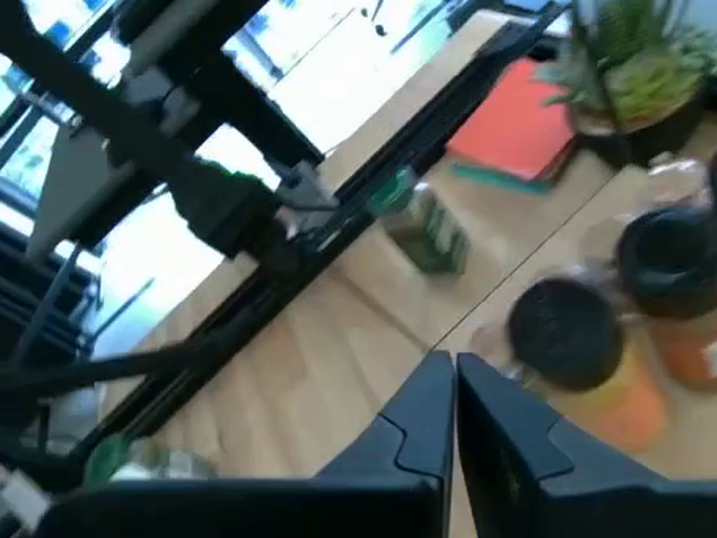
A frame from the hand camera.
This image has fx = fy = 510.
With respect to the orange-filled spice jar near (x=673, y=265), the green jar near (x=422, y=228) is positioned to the left in the frame.
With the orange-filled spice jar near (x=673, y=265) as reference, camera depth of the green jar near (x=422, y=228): farther.
